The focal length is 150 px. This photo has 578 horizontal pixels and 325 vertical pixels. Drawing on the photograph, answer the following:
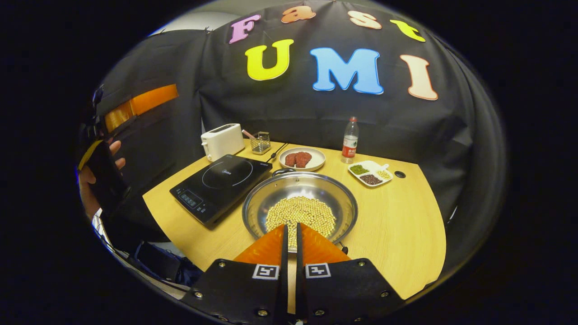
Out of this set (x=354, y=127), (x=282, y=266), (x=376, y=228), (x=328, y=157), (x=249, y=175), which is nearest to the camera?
(x=282, y=266)

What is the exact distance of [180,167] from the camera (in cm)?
102.4

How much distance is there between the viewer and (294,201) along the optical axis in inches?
15.35

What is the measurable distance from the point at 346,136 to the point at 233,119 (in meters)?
0.729

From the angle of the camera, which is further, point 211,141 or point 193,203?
point 211,141

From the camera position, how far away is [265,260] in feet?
0.256

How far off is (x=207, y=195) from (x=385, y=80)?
0.877 metres

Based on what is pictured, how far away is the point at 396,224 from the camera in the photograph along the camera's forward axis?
0.955ft

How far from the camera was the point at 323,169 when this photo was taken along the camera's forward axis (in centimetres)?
57.6

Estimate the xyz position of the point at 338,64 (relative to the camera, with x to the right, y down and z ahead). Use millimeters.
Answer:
(230, -549, 495)

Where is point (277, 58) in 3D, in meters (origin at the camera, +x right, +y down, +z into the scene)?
(-0.065, -0.648, 0.566)

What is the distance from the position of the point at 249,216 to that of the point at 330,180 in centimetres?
23.8

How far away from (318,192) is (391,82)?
2.144 feet

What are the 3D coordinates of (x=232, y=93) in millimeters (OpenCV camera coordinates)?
(-372, -537, 776)

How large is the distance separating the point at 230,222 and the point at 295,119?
0.633 meters

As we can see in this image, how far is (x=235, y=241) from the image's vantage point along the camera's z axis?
0.285m

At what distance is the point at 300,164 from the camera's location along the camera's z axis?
0.587 m

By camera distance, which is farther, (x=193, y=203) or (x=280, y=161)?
(x=280, y=161)

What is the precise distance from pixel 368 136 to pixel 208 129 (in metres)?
1.019

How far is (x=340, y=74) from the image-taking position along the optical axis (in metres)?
0.521

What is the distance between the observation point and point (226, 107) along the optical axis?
0.831 metres

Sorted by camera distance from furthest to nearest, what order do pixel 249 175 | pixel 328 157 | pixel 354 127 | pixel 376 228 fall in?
pixel 328 157
pixel 354 127
pixel 249 175
pixel 376 228
